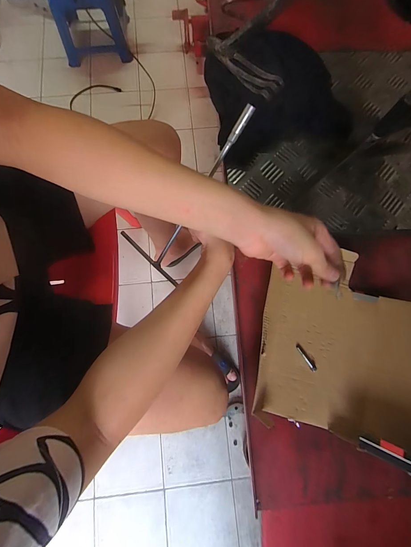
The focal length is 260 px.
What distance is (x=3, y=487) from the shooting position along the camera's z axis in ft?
0.67

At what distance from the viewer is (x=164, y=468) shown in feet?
2.68

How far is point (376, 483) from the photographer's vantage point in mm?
394

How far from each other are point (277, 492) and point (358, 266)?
0.35 m

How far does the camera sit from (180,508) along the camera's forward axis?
2.695 ft

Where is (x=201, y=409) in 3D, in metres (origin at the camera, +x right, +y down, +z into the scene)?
(-0.006, 0.172, 0.365)

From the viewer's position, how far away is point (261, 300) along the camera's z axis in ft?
1.38

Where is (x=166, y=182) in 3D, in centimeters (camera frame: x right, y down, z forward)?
(-4.0, -9.5, 25.8)

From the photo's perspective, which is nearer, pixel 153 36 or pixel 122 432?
pixel 122 432

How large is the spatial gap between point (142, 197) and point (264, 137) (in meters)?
0.31

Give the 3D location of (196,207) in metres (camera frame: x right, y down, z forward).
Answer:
(-0.009, -0.070, 0.264)

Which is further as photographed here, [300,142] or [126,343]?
[300,142]

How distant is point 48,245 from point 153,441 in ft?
2.19

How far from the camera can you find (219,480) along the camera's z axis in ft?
2.71

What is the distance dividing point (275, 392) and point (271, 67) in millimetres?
538

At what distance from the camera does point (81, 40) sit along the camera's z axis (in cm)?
102.7

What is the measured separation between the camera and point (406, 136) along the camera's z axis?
490mm

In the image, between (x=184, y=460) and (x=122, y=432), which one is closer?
(x=122, y=432)

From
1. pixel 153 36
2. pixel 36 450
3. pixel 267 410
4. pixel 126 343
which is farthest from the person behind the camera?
pixel 153 36

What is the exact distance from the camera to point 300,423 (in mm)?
412

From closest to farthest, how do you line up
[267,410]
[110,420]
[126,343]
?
1. [110,420]
2. [126,343]
3. [267,410]

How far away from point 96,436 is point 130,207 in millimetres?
235

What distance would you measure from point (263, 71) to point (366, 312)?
17.46 inches
